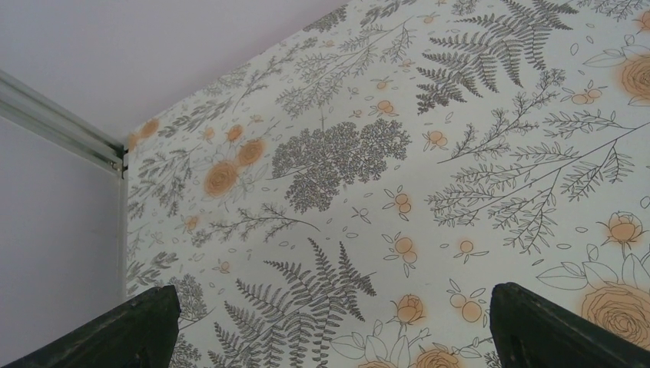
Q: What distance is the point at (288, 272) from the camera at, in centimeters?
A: 26.7 cm
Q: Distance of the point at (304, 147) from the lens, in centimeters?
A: 31.7 cm
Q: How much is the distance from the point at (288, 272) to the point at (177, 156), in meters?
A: 0.207 m
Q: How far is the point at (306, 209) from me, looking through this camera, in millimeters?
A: 287 mm
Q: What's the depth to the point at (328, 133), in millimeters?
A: 315 mm
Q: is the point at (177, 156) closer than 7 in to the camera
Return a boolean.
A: false
